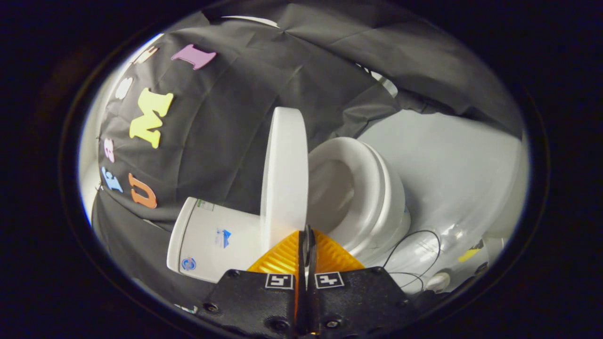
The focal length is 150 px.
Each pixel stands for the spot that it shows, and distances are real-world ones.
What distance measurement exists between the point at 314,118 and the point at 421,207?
0.850m

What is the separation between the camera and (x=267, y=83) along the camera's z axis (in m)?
0.730

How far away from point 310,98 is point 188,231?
0.991 meters

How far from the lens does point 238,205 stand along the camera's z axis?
1.112m

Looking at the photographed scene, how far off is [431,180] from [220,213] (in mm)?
827

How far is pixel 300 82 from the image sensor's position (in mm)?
761

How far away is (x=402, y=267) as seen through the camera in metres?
0.338

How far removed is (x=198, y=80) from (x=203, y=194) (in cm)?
89.6

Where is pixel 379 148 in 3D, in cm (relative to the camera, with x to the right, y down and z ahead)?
(41.9, -15.2, 77.7)

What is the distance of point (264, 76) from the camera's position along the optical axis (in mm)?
695

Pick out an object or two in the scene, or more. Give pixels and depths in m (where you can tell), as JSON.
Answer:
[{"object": "pale floor", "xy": [448, 165]}, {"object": "seat", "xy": [365, 188]}, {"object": "tank", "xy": [212, 240], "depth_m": 0.367}, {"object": "bowl", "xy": [390, 221]}, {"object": "toilet lid", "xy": [284, 179]}]

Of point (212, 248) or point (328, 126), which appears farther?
point (328, 126)

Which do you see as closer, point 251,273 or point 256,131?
point 251,273

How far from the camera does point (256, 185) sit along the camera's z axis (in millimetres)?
1091

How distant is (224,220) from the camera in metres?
0.478

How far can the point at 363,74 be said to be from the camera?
68.5cm

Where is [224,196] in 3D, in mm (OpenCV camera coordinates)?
(-612, 213, 1021)

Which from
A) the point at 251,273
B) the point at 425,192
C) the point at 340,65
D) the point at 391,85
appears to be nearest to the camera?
the point at 251,273
